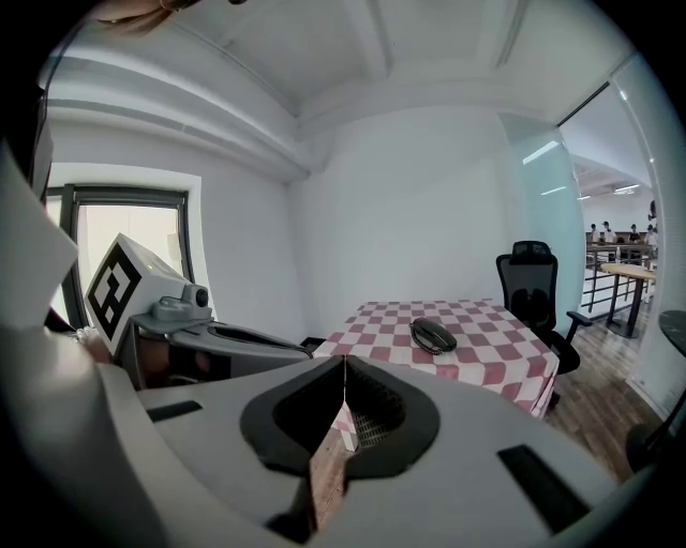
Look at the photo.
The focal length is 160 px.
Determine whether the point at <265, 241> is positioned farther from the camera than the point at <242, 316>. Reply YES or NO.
YES.
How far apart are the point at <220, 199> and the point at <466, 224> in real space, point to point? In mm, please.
Approximately 2024 millimeters.
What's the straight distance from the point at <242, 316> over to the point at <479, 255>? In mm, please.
Approximately 2079 millimeters.
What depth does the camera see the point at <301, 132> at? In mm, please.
Approximately 1588 millimeters.
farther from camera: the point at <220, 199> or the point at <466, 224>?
The point at <466, 224>.
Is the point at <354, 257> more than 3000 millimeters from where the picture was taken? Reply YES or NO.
NO.
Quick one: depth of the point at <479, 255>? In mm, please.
Approximately 1192 millimeters.
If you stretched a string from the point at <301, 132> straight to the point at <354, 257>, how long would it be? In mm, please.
Approximately 1711 millimeters.
